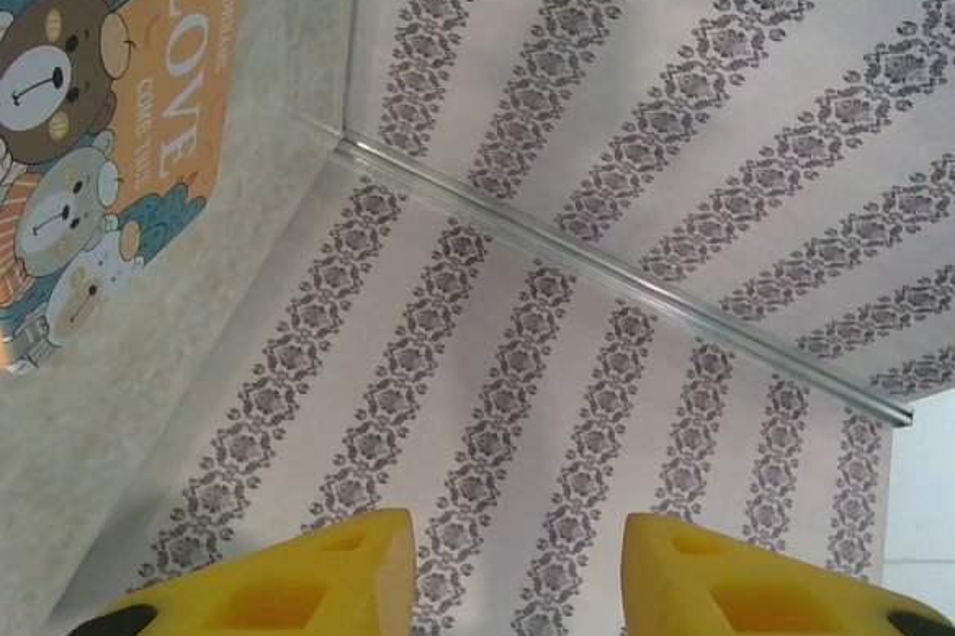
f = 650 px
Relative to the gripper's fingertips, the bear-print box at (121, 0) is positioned 11.3 centimetres to the left, 7.1 centimetres up and 13.1 centimetres forward.
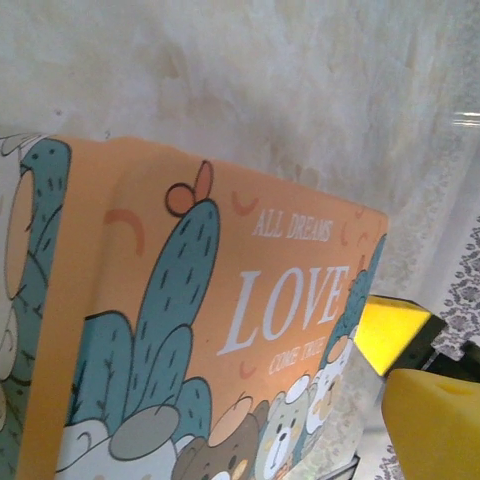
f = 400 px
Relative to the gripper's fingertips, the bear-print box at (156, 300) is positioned 0.6 centimetres to the left, 2.6 centimetres up and 0.2 centimetres back.
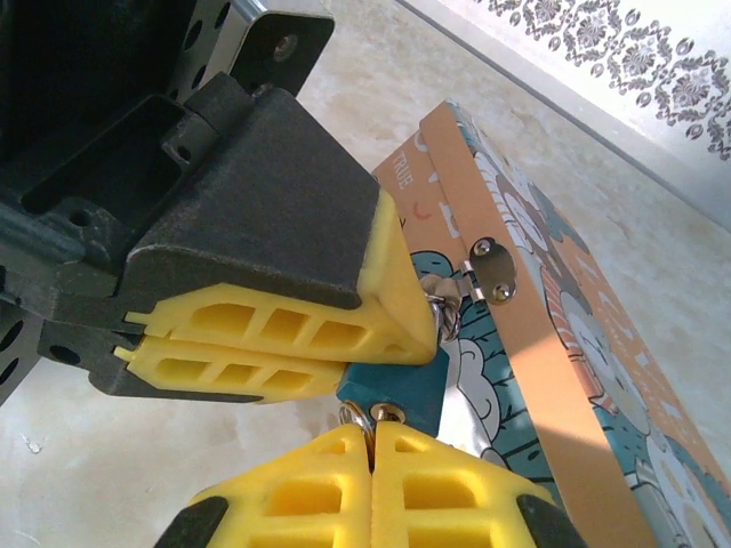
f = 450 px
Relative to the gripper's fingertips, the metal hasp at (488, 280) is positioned 3.3 centimetres to the right, 1.8 centimetres up and 4.2 centimetres forward.
